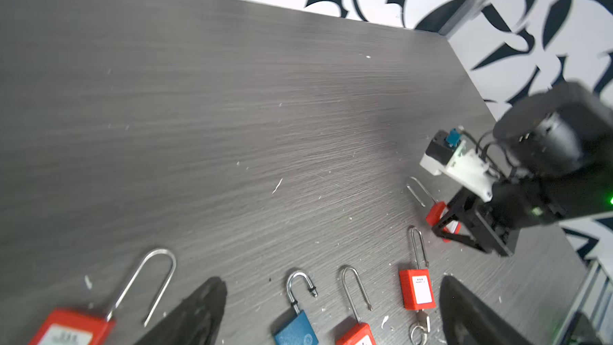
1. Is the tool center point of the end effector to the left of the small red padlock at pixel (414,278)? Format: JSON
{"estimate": true}
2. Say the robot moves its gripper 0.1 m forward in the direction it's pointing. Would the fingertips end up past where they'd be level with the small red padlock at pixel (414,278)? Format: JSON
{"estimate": false}
